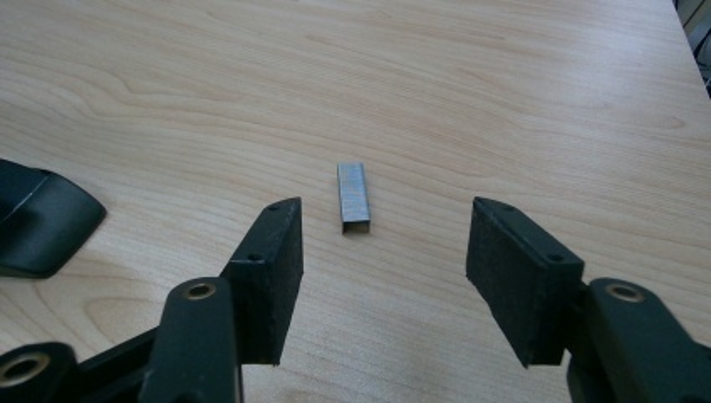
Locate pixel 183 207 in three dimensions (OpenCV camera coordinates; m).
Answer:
(-0.082, 0.003, 0.175)

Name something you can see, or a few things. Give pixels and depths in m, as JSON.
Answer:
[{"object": "strip", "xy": [352, 195], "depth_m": 0.169}]

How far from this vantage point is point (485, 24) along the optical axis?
0.972 feet

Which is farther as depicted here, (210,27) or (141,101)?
(210,27)

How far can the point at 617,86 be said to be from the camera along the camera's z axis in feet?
0.806

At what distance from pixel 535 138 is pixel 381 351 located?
0.153 meters

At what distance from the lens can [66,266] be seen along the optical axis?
0.154m

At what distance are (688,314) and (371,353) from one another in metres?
0.131

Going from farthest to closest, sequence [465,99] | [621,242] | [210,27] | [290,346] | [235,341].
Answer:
[210,27] > [465,99] > [621,242] > [290,346] > [235,341]

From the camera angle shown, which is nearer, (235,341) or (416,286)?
(235,341)

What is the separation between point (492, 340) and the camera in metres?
0.139

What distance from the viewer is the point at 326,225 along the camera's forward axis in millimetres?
170

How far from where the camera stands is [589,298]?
0.066 m

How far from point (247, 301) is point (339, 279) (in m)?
0.084

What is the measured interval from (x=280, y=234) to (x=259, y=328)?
0.020 meters

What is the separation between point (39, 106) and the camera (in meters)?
0.219

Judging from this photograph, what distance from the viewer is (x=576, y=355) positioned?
69 millimetres

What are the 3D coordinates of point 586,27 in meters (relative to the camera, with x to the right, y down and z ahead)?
(0.190, -0.142, 0.297)
